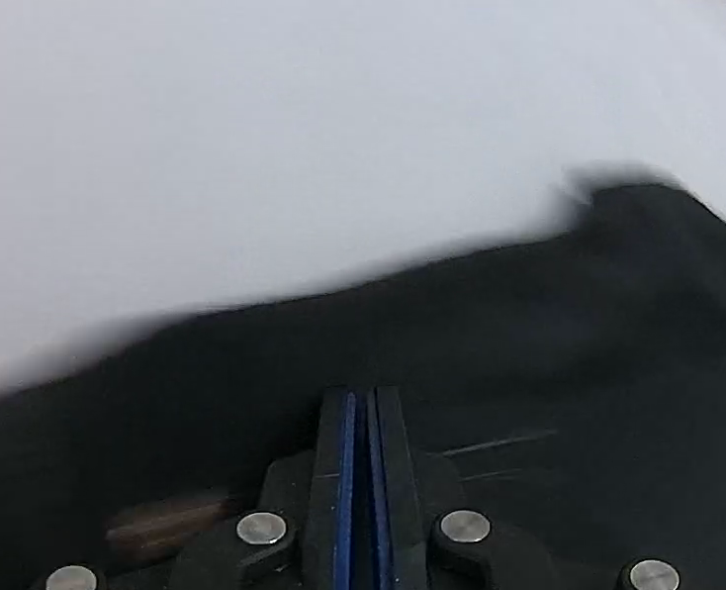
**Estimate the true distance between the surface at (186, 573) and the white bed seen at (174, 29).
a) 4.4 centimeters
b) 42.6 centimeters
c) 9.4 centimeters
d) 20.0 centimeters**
d

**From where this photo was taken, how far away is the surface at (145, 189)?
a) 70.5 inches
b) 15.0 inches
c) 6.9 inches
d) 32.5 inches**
c

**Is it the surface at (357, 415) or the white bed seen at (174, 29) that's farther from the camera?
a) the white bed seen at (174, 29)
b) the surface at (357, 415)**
a

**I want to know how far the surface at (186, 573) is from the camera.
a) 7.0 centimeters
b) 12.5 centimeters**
a

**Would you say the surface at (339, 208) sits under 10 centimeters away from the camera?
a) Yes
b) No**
b

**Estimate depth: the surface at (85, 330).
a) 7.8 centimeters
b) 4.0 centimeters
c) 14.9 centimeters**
c

